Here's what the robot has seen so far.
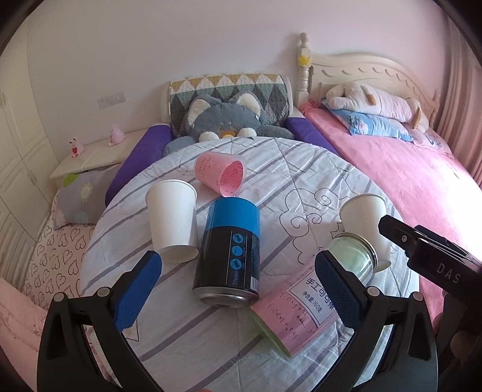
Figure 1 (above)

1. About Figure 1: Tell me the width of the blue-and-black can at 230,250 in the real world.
59 millimetres
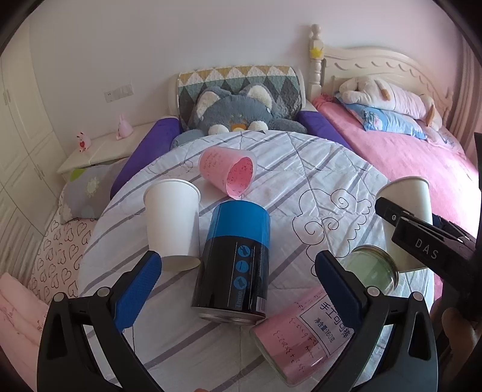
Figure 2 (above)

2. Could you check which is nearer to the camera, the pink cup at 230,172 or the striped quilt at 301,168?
the pink cup
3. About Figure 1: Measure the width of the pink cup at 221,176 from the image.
83 millimetres
